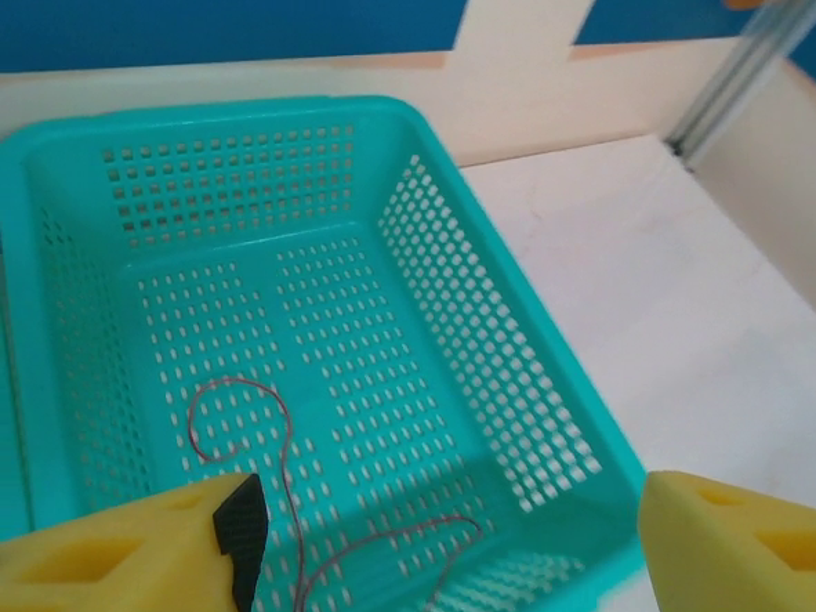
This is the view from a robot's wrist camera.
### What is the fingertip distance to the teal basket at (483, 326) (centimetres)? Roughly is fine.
From the end effector fingertips to the teal basket at (483, 326) it is 27 centimetres.

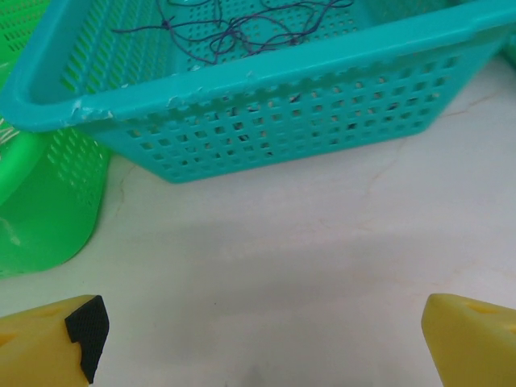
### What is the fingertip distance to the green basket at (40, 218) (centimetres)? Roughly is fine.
From the end effector fingertips to the green basket at (40, 218) it is 15 centimetres.

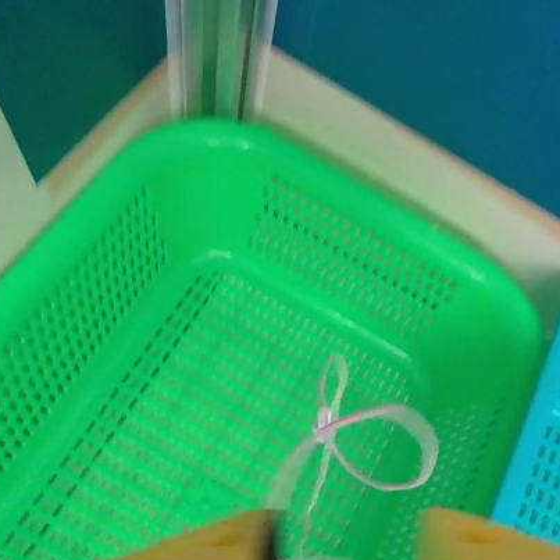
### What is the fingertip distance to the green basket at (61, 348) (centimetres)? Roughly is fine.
From the end effector fingertips to the green basket at (61, 348) it is 24 centimetres.

